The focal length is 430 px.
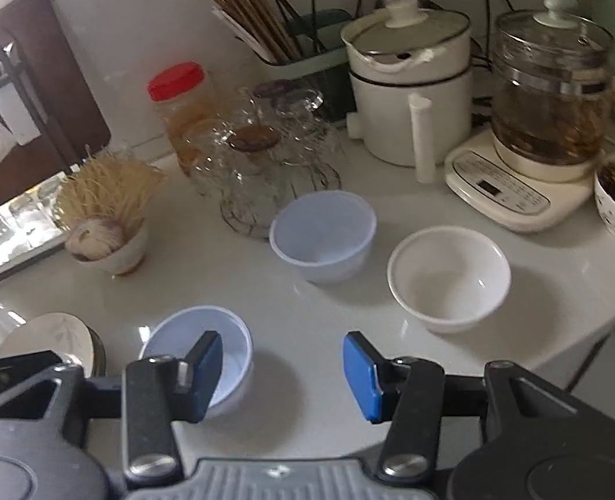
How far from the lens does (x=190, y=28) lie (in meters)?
0.61

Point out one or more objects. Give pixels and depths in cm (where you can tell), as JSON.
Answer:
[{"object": "white ceramic bowl", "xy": [449, 280], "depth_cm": 44.0}, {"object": "pale blue plastic bowl", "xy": [233, 354]}]

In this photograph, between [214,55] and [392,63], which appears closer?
[392,63]

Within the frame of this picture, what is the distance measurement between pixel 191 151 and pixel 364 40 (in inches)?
12.70

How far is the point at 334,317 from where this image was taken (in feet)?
1.45

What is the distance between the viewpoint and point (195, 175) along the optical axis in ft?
1.72

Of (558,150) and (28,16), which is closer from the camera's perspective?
(558,150)

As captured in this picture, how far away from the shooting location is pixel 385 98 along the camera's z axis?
0.51 m

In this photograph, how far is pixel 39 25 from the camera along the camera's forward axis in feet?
1.61

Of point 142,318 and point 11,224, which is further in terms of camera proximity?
point 11,224

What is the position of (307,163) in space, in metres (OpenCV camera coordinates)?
(0.001, -0.105, 0.515)

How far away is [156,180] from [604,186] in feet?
1.88

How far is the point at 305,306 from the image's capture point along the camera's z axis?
18.05 inches

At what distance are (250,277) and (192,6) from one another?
43.8 centimetres

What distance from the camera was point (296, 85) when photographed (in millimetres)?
554

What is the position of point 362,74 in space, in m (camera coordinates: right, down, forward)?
(0.072, -0.222, 0.512)

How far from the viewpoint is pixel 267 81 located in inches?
23.83

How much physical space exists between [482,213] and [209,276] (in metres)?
0.33
